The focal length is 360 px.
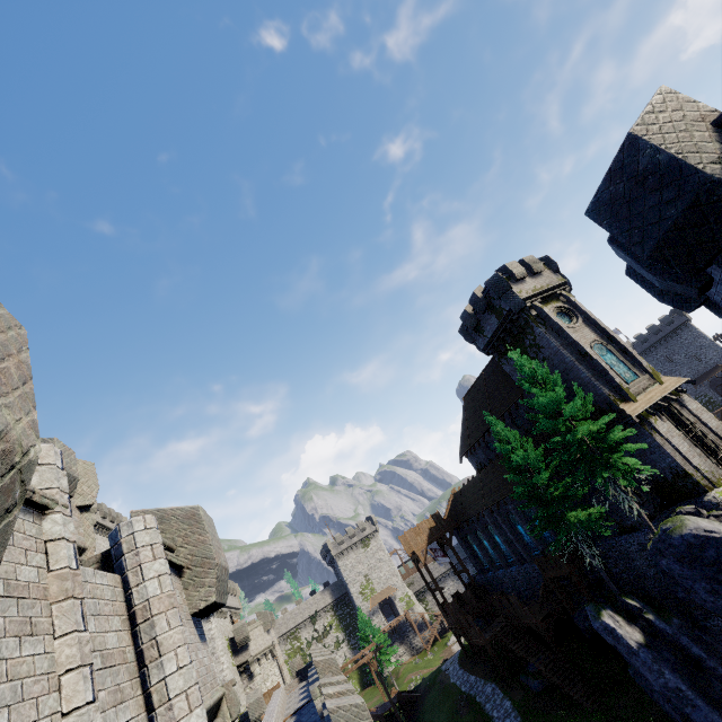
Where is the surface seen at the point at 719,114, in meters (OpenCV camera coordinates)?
(4.61, -3.17, 4.65)

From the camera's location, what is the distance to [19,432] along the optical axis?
7.25 feet

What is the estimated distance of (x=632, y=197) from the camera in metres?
5.16

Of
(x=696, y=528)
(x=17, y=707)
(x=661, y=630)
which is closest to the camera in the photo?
(x=17, y=707)

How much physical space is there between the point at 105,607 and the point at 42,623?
2451 millimetres

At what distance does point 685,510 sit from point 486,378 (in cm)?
2045

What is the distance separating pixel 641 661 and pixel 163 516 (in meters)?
27.3

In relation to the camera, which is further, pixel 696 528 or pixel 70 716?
pixel 696 528

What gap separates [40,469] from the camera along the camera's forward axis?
3324mm

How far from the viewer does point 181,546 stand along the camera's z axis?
6973mm

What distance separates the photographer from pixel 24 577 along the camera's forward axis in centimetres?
262

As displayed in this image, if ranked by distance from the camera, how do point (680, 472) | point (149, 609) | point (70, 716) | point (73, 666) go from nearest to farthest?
point (70, 716) < point (73, 666) < point (149, 609) < point (680, 472)

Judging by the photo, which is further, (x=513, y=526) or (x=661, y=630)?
(x=513, y=526)

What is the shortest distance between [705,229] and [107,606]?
910cm

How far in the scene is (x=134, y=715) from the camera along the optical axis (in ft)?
14.0

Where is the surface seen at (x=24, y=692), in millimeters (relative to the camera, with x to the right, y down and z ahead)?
(-2081, 2046, 2230)

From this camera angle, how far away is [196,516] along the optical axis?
288 inches

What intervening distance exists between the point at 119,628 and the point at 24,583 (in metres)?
2.89

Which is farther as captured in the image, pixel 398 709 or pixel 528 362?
pixel 398 709

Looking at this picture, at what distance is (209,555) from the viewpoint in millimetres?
6949

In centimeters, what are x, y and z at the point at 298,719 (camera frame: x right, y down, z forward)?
(-409, 2342, 2361)

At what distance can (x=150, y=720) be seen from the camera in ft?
14.7

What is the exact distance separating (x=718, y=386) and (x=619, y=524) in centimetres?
6032
